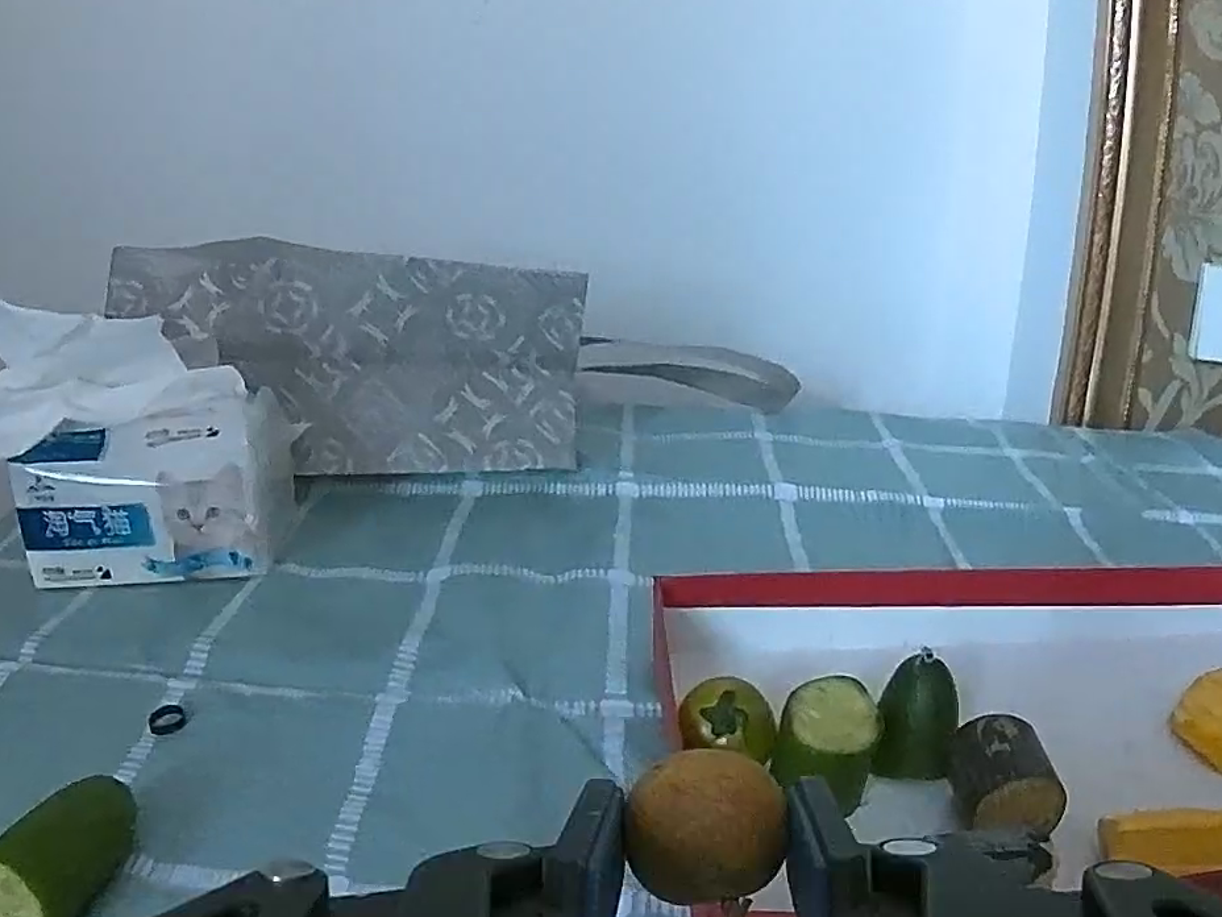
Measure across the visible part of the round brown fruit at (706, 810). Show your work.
True size ≈ 2.3 cm
Opposite edges: (706, 750), (706, 907)
Apparent size = 907 - 750 = 157 px
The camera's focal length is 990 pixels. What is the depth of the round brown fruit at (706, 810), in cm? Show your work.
Distance from the camera = focal length * true size / apparent size = 990 * 2.3 / 157 = 14.5 cm
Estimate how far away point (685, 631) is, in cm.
40.7
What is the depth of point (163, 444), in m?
0.412
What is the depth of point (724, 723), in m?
0.319
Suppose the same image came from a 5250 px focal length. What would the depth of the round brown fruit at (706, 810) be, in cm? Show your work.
Distance from the camera = focal length * true size / apparent size = 5250 * 2.3 / 157 = 76.9 cm
